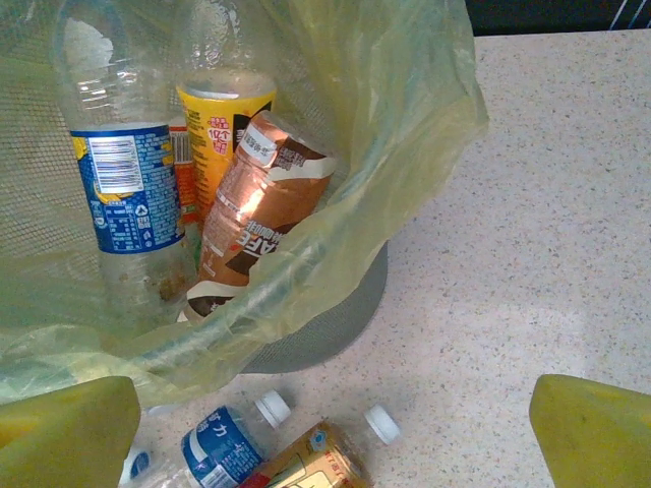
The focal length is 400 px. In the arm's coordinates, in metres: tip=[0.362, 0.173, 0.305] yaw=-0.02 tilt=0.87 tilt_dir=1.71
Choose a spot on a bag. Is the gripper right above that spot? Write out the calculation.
Bag: at (407, 153)
Where the gripper would land: (391, 409)
Error right in the image ≈ 0.022 m
Error up in the image ≈ 0.057 m
Image right, in the arm's axes = (cos(yaw), sin(yaw)) = (cos(-0.02), sin(-0.02)) = (1.000, -0.020)
Image up, in the arm's axes = (-sin(yaw), cos(yaw)) = (0.020, 1.000)
Move = error right * image right + error up * image up = 0.022 * (1.000, -0.020) + 0.057 * (0.020, 1.000) = (0.023, 0.057) m
New position = tip + move = (0.362, 0.173) + (0.023, 0.057) = (0.385, 0.230) m
Length of the move = sqrt(0.023^2 + 0.057^2) = 0.061 m
Lined up (within 0.02 m)? 0.061 >= 0.02, so no
